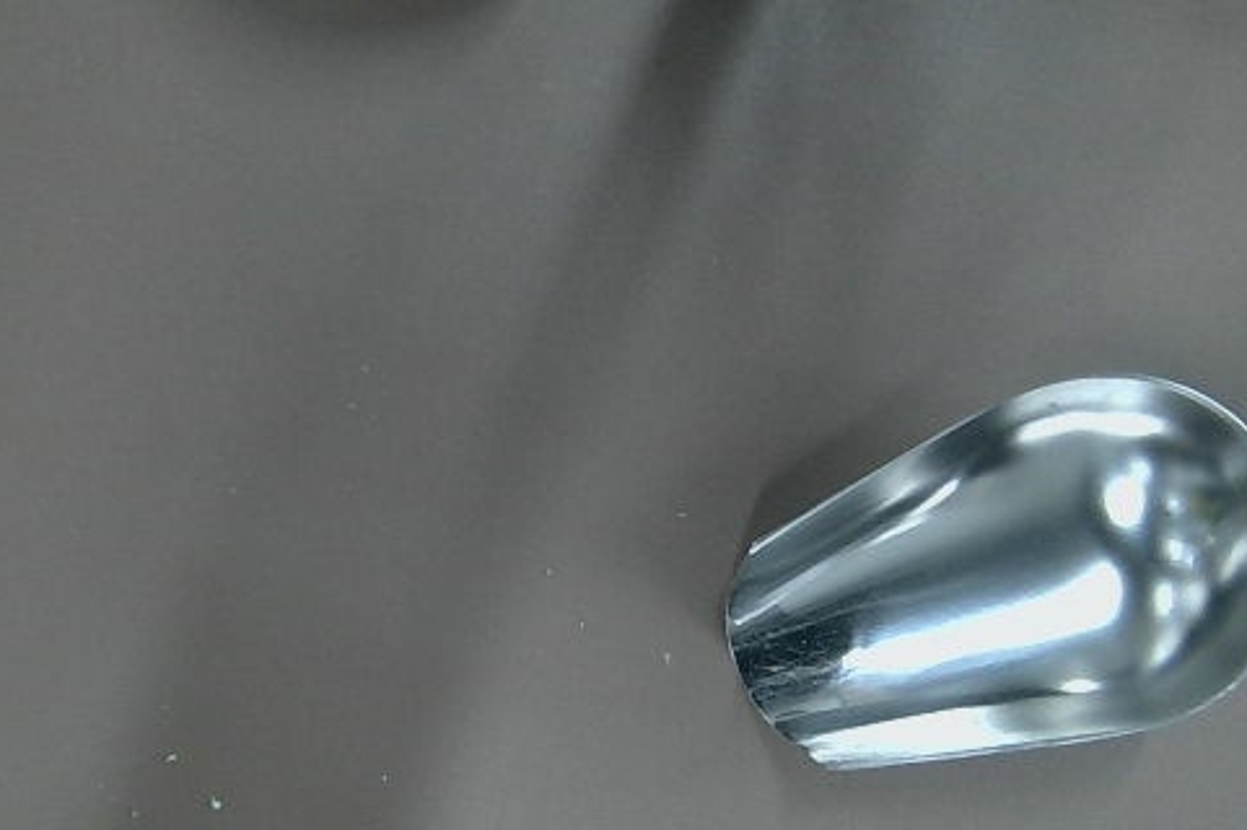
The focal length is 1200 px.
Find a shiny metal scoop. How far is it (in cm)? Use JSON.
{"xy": [1072, 569], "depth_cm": 33.8}
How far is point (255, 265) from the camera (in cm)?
36.2
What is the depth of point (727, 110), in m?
0.361
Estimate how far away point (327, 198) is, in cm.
36.2
